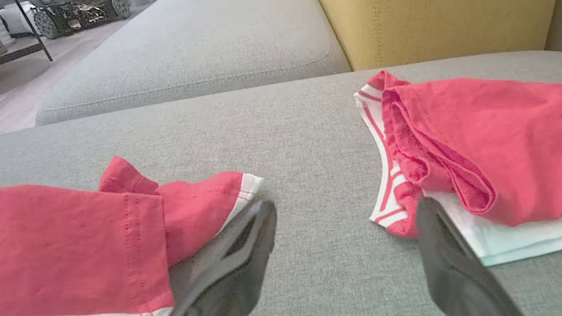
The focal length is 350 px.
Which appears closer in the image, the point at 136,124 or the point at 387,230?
the point at 387,230

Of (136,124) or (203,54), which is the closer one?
(136,124)

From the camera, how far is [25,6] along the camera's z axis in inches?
119.43

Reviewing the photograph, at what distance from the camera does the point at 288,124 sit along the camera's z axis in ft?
1.049

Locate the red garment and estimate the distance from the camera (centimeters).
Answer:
(29,240), 16.6 centimeters

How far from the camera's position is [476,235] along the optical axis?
0.554 feet

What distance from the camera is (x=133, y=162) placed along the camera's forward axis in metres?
0.317

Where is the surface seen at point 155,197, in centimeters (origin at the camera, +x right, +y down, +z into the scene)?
(-6.6, 2.2, 19.8)

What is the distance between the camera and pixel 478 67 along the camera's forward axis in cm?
37.9

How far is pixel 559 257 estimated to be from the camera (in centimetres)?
16.0

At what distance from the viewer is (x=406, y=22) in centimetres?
49.7

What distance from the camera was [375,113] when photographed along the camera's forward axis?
11.41 inches

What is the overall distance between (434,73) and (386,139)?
0.182 metres

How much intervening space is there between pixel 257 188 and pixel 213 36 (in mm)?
530

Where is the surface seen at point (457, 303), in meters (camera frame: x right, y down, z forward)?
(0.039, 0.033, 0.071)

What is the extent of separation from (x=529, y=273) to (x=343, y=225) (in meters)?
0.105

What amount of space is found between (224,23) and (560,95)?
659 millimetres

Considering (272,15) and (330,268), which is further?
(272,15)
